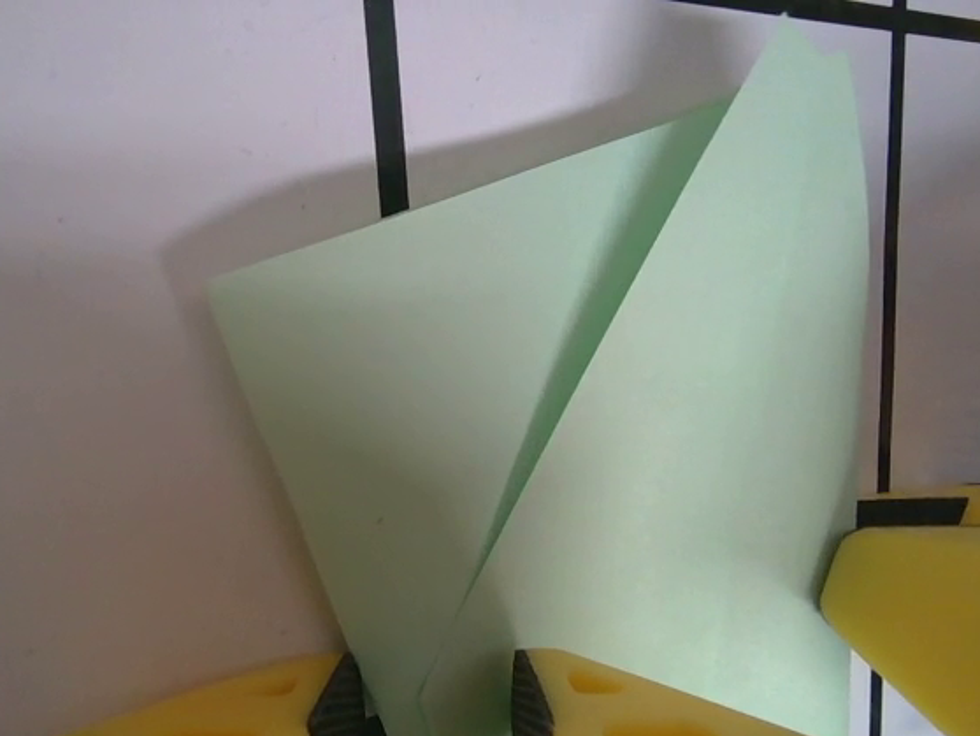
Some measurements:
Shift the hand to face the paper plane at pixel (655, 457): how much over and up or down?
Right: 35 millimeters, then up: 19 millimeters.
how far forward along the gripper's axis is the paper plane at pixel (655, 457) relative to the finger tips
27 millimeters.
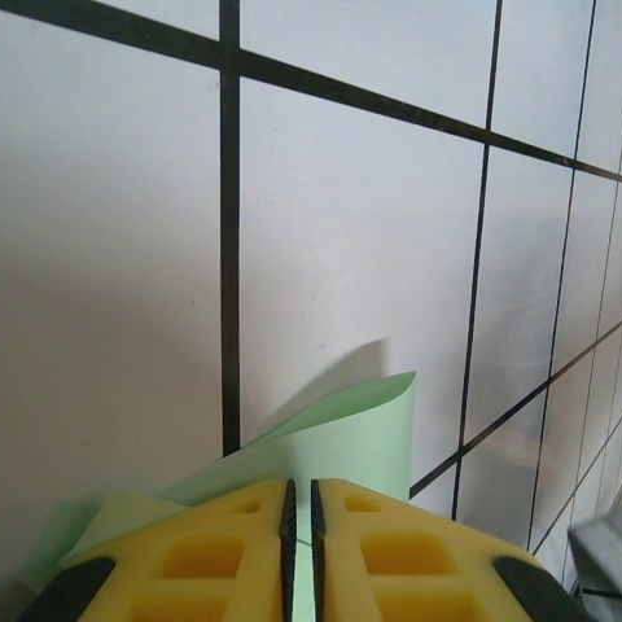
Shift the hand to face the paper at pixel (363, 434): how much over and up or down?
Right: 13 millimeters, then up: 2 millimeters.
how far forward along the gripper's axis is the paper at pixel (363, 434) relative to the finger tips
17 millimeters.
